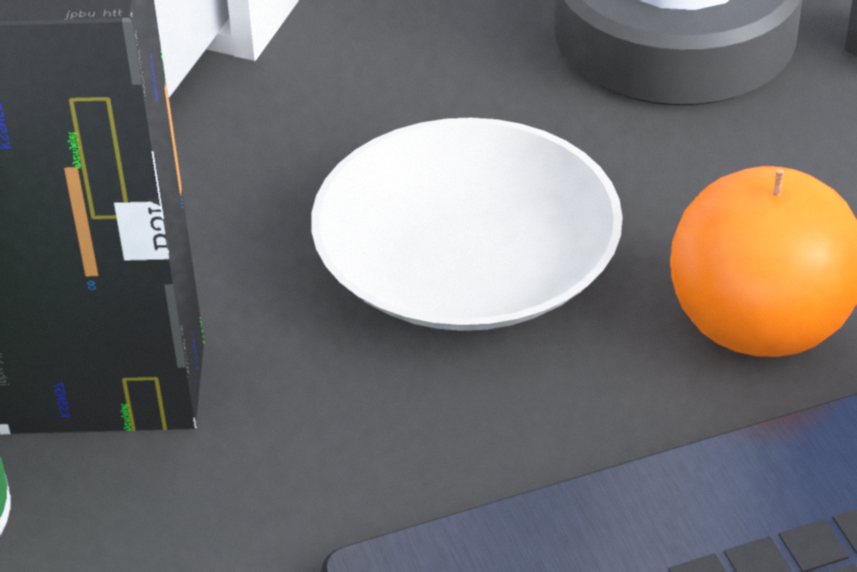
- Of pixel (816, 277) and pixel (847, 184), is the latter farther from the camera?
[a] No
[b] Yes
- b
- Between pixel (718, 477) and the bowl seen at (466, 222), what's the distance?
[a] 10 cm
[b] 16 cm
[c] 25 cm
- b
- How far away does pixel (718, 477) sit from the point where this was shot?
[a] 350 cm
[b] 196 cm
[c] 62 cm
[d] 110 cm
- c
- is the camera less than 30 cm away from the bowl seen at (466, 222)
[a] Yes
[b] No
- b
